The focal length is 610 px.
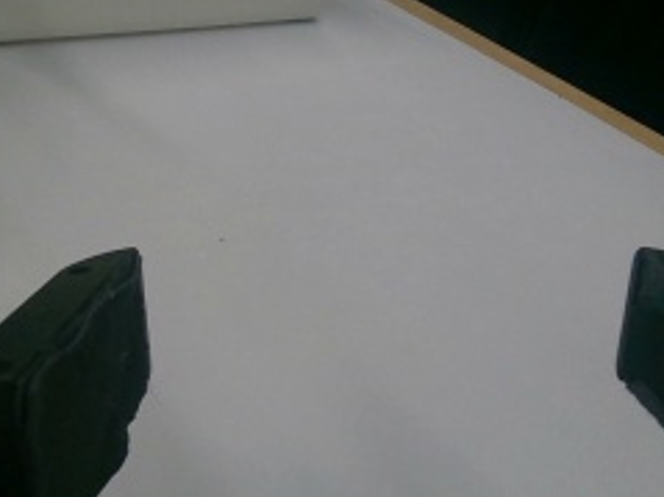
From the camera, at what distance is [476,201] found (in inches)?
12.99

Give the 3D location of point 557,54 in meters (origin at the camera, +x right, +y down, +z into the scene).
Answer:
(0.604, -0.523, 1.613)

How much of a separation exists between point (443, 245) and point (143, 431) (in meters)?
0.165

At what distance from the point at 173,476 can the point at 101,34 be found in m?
0.296

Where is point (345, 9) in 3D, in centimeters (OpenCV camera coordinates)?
(1.2, -20.8, 52.2)

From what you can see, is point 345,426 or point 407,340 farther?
point 407,340

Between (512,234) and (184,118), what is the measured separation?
18.6cm

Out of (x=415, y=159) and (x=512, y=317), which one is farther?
(x=415, y=159)

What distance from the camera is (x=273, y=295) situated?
24.1 cm

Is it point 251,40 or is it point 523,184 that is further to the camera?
point 251,40

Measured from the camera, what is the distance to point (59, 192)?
258 mm

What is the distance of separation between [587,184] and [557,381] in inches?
7.01

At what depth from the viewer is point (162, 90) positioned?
34.4cm

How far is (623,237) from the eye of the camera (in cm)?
33.6

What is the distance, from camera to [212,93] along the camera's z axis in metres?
0.356

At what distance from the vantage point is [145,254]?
242 millimetres

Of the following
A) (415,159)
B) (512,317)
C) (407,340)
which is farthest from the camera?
(415,159)

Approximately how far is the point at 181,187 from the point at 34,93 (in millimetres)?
105

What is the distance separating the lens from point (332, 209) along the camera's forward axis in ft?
0.963

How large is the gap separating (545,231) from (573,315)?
0.207 ft

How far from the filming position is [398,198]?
31.5cm

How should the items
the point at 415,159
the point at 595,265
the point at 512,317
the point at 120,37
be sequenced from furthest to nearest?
1. the point at 120,37
2. the point at 415,159
3. the point at 595,265
4. the point at 512,317

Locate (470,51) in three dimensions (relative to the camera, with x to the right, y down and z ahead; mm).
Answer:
(119, -169, 515)
